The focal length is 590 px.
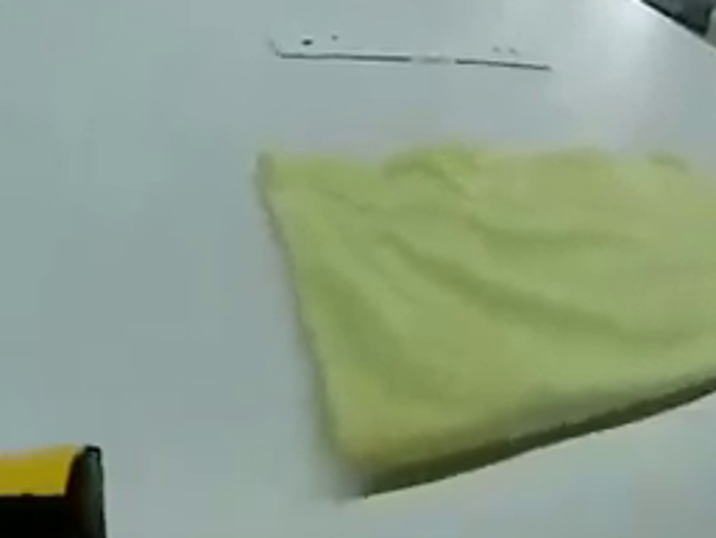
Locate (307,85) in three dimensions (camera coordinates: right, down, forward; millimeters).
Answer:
(-45, -155, 484)

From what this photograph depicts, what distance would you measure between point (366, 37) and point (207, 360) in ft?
1.438

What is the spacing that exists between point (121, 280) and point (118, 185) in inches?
3.50

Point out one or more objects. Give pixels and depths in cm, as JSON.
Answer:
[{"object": "yellow garment", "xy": [539, 299], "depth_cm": 29.7}, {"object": "thin pale strip", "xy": [408, 54], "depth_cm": 56.0}]

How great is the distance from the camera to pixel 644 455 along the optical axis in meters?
0.233

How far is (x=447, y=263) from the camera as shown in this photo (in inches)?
12.15

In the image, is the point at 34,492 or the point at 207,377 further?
the point at 207,377

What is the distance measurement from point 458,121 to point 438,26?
0.233 m

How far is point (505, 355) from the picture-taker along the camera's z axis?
26.6cm

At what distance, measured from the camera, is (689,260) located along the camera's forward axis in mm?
339

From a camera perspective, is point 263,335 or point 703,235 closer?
point 263,335

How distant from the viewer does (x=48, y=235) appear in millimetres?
303

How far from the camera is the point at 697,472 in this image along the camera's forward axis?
0.739 ft

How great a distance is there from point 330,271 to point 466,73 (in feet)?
1.095

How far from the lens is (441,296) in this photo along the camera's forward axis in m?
0.291

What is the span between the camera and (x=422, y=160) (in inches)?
15.45

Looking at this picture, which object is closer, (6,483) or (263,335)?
(6,483)

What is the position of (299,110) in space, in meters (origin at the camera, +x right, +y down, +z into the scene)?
(-0.048, -0.123, 0.450)
